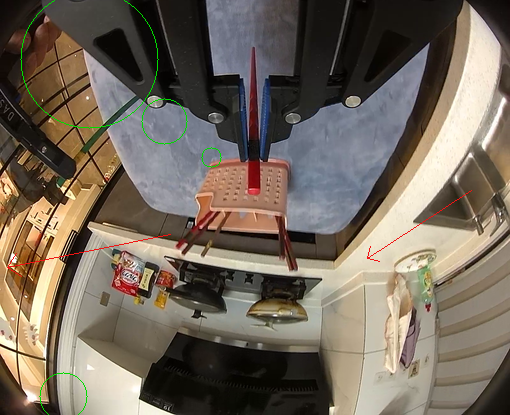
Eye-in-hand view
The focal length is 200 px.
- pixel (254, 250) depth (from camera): 79.8 cm
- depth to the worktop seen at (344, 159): 38.2 cm
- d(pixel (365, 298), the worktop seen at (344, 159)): 60.8 cm
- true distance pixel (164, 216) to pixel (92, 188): 188.2 cm
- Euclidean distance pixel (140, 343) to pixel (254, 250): 113.4 cm
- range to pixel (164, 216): 90.6 cm
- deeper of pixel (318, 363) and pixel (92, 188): Pixel (92, 188)
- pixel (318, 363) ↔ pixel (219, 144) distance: 121.5 cm
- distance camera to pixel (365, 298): 65.3 cm
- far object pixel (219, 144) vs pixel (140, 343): Pixel (140, 343)
